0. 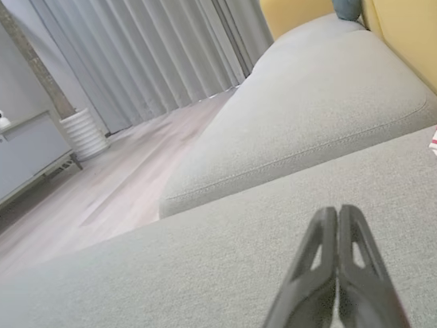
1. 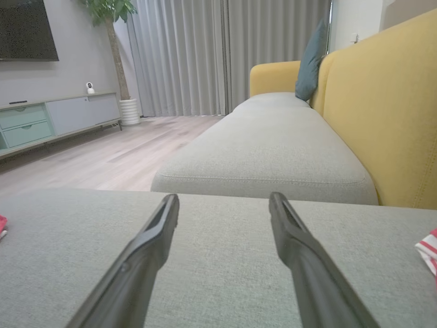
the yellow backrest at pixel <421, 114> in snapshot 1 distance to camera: 0.38 m.
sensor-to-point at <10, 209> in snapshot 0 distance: 3.24 m.
